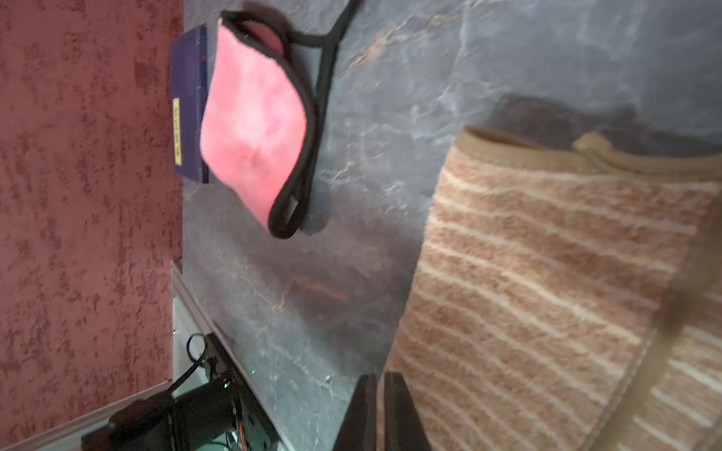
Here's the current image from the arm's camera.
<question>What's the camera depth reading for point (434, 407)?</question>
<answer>16.8 centimetres.</answer>
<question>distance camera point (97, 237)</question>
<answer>52.4 centimetres.</answer>
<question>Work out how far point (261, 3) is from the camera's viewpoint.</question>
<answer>29.3 centimetres.</answer>
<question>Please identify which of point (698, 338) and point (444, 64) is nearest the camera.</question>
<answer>Point (698, 338).</answer>
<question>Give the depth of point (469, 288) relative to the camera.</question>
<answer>14.9 centimetres.</answer>
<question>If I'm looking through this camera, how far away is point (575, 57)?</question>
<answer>11.7 centimetres.</answer>
